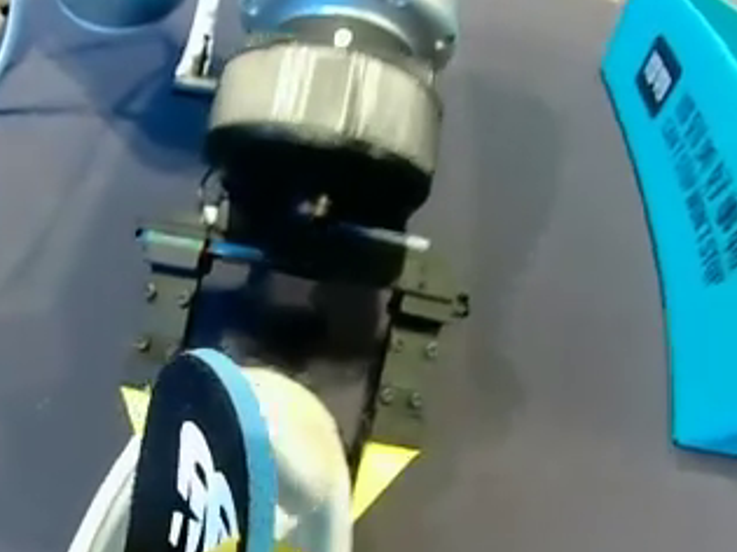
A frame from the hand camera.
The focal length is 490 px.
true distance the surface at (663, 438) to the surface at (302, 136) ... 10.6 in.
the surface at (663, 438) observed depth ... 9.9 in.
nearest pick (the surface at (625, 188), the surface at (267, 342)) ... The surface at (267, 342).
